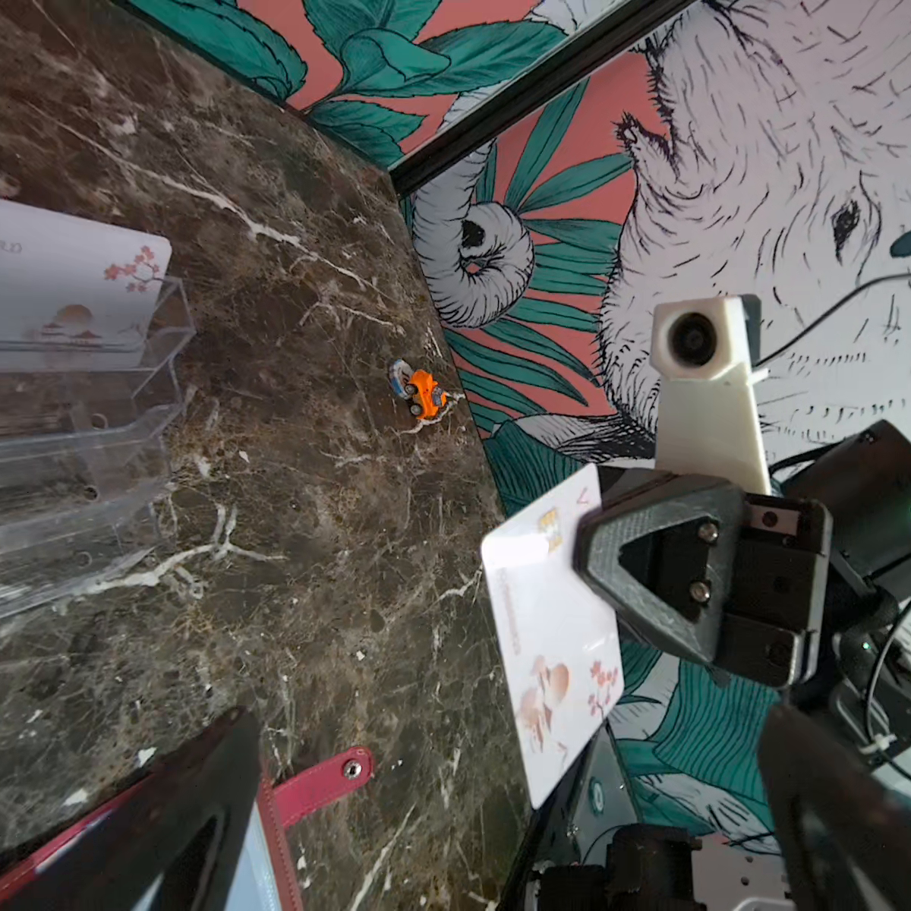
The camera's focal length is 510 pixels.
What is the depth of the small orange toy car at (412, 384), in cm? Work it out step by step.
True span ≈ 6.9 cm
Edges: (394, 362), (438, 413)
Span in the image = √((438 − 394)² + (413 − 362)²) = 67 px
Depth = focal length × true span / span in the image = 510 × 6.9 / 67 = 52.5 cm
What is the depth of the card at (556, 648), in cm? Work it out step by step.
True span ≈ 8.5 cm
Edges: (537, 499), (571, 764)
Span in the image = √((571 − 537)² + (764 − 499)²) = 267 px
Depth = focal length × true span / span in the image = 510 × 8.5 / 267 = 16.2 cm
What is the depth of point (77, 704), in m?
0.224
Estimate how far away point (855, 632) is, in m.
0.265
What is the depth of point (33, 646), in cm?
21.8
